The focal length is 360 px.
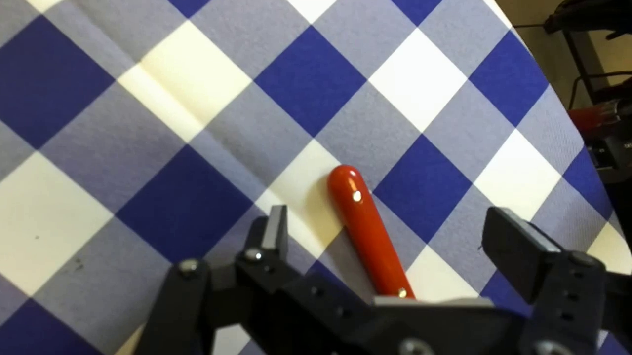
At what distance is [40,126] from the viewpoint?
15.4 centimetres

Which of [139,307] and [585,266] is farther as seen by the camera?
[139,307]

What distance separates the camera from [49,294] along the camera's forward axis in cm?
14.8

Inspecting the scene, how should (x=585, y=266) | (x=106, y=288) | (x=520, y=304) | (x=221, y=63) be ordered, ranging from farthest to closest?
(x=520, y=304)
(x=221, y=63)
(x=106, y=288)
(x=585, y=266)

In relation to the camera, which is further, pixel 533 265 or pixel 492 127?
pixel 492 127

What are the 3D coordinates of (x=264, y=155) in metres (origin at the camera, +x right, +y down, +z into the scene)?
(-0.025, -0.010, 0.175)

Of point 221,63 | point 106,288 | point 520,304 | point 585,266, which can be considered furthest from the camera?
point 520,304

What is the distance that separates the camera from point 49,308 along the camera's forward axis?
0.148m

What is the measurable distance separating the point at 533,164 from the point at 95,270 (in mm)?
232

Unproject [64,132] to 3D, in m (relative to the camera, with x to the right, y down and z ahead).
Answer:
(-0.107, -0.019, 0.156)

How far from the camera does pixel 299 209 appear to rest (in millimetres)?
176

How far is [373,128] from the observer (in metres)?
0.190

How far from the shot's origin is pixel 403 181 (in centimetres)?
19.1

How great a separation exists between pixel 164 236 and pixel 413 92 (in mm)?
145

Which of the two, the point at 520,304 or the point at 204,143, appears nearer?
the point at 204,143

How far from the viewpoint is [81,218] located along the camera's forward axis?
0.504ft

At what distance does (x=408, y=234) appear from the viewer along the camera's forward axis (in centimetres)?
18.8

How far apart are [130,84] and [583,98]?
50.98 inches

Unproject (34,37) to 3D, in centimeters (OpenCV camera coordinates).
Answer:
(-12.1, -6.0, 15.7)

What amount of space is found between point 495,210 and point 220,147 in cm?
12.5

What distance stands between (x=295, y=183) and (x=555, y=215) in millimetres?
154

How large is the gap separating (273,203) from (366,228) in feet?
0.150

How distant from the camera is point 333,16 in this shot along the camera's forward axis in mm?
191
